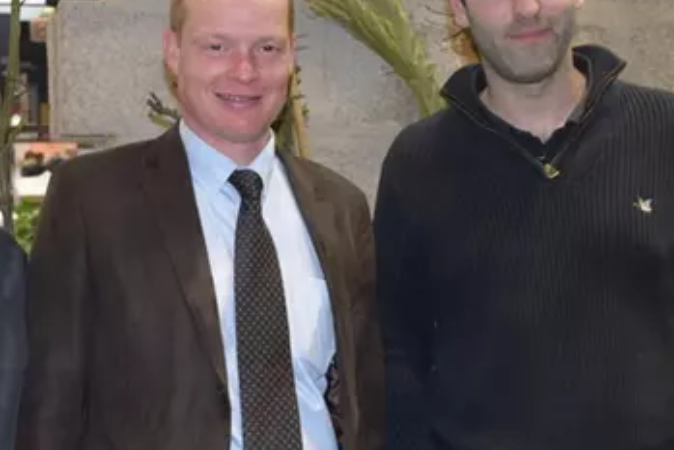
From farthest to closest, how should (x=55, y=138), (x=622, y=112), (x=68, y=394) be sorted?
(x=55, y=138)
(x=622, y=112)
(x=68, y=394)

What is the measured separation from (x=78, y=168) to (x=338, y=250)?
0.43 metres

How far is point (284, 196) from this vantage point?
1.78 metres

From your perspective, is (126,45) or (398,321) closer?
(398,321)

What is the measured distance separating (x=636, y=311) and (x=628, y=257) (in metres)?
0.08

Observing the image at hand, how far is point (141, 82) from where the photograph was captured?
2879 millimetres

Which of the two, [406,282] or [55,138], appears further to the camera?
[55,138]

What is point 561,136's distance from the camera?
1765 millimetres

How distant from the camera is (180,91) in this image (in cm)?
170

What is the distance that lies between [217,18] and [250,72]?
0.10 metres

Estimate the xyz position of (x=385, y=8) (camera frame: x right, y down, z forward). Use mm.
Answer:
(126, -574, 2931)

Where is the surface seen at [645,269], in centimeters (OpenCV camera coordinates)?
(47, 7, 173)

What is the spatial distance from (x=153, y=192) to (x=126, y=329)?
22 centimetres

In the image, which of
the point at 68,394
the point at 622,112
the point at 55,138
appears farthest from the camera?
the point at 55,138

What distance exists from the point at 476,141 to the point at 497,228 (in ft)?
0.53

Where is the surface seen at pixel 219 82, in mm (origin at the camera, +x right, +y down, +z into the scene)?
(-178, -216, 1644)

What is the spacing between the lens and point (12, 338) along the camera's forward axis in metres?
1.52

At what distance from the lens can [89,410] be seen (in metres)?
1.57

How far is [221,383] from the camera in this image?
1.56 m

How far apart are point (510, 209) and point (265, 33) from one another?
472mm

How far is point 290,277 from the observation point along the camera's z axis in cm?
170

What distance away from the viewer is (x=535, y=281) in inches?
67.5
